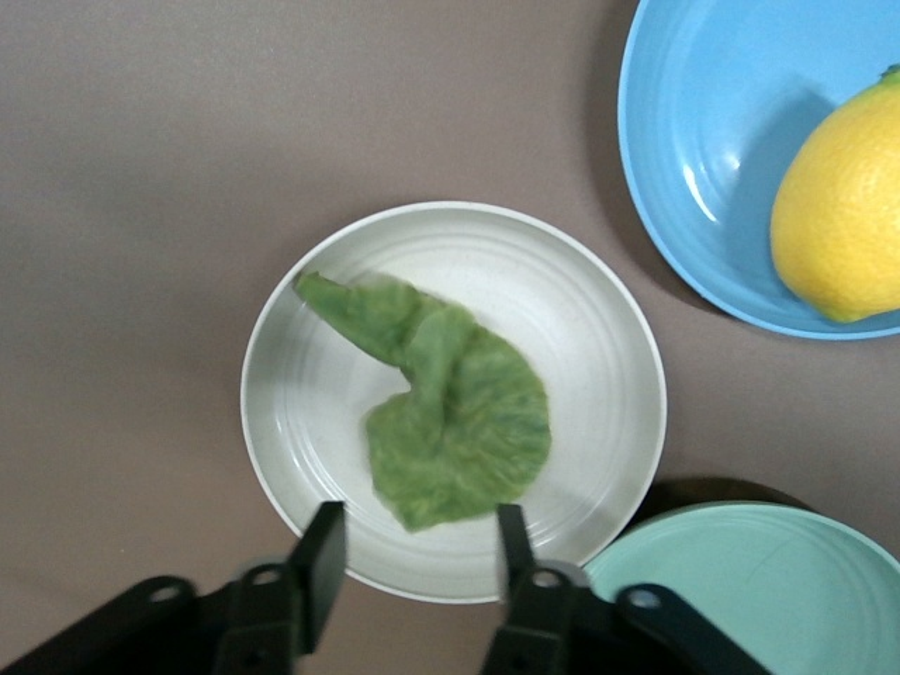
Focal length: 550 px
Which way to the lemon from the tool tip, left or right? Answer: Right
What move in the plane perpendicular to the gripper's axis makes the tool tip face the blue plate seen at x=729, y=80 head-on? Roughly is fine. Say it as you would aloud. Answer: Right by thirteen centimetres, up by seventeen centimetres
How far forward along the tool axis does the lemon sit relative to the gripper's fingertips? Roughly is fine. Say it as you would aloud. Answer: Four centimetres
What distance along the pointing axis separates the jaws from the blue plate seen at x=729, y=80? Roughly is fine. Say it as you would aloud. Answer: Eight centimetres
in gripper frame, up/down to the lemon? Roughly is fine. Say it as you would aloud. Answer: Up by eleven centimetres
